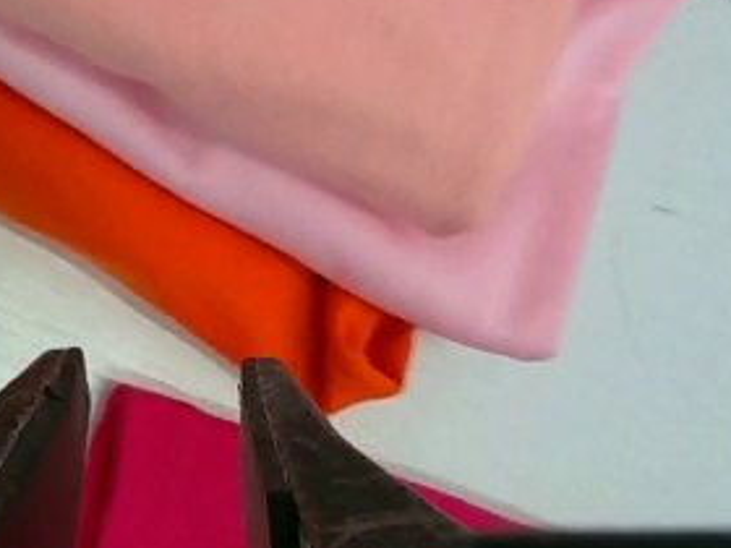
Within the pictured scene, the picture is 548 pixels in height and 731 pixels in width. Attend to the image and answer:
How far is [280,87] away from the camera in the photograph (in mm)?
184

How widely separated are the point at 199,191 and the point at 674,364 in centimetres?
19.5

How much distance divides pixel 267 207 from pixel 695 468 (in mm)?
200

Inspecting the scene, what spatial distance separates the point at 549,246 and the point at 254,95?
0.103 m

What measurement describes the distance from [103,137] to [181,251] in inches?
1.25

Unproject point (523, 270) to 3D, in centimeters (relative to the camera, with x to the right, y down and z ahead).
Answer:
(3.7, -0.1, 25.5)

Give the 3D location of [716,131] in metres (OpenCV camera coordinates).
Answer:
(0.114, -0.047, 0.361)

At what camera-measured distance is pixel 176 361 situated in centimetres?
23.9

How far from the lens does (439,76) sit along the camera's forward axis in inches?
7.81

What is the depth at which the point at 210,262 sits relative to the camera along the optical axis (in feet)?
0.718

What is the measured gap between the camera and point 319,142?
19.5 centimetres

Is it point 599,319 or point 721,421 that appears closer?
point 599,319

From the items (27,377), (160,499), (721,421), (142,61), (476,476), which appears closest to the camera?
(27,377)

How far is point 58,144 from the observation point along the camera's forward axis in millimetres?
196

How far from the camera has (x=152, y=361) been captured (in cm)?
23.5

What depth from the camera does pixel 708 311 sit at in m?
0.356

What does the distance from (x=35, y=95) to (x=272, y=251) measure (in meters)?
0.065

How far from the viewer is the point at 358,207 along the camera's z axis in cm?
22.3

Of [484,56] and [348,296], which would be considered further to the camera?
[348,296]

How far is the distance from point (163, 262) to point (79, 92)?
0.043m

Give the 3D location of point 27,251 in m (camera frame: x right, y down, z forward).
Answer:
(-0.074, -0.005, 0.218)

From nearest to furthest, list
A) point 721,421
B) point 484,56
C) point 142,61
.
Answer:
1. point 142,61
2. point 484,56
3. point 721,421

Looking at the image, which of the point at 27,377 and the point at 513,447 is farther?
the point at 513,447
